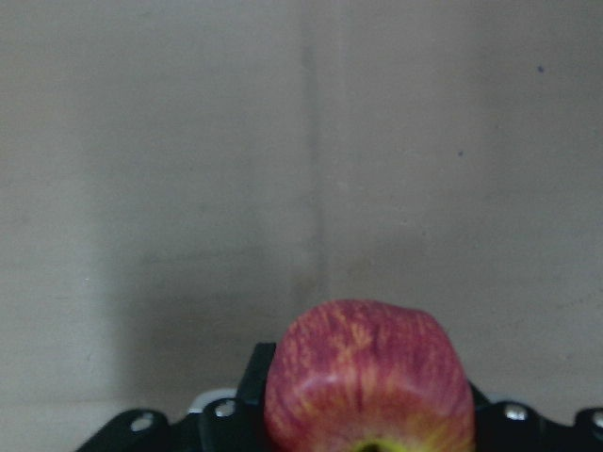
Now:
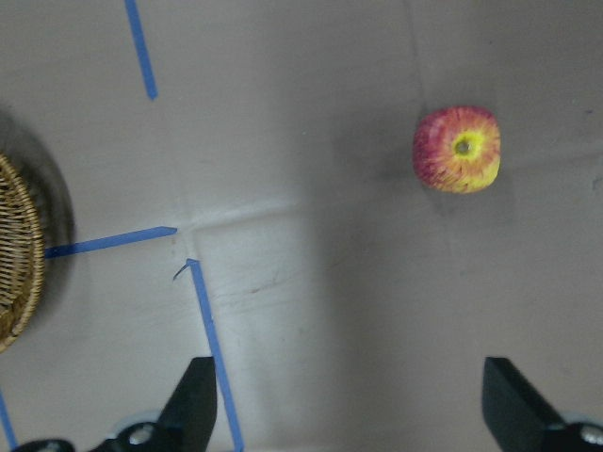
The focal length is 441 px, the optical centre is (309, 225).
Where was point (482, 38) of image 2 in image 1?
[443, 163]
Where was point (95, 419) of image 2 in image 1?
out of view
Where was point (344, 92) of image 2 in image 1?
[156, 239]
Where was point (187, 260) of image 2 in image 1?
out of view
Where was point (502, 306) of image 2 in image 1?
out of view
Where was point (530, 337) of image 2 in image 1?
out of view
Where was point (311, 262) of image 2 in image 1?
out of view
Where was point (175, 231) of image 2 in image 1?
out of view
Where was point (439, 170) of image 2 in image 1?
out of view
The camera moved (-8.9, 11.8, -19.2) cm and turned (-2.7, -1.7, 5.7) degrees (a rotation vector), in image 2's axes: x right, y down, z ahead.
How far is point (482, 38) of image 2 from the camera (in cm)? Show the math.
In image 1: (443, 163)
Lens distortion: small
With the camera's turn undone = (443, 163) rotated by (2.7, 1.7, -5.7) degrees = (451, 127)
Parallax in y = 127 - 38 = 89 px
Pixels from centre = 127 - 225 = -98 px
Depth = (focal length * move down - pixels from centre * move ahead) / parallax = (441 * 11.8 - (-98) * (-19.2)) / 89 = (5203.8 - 1881.6) / 89 = 3322.2 / 89 = 37.3 cm
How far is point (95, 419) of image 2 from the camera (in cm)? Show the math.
In image 1: out of view, so can't triangulate
Estimated depth: about 44.7 cm
